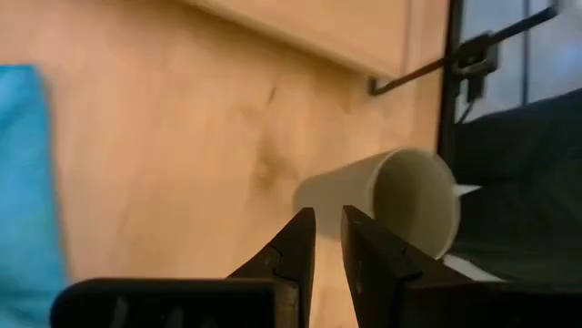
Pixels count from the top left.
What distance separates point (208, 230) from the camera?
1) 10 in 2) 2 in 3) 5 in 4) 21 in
1)
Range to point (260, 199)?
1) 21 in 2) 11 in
2)
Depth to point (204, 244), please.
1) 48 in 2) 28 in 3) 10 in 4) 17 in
3)
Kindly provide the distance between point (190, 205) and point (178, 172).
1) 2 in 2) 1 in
2)
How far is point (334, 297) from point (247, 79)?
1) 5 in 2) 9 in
2)
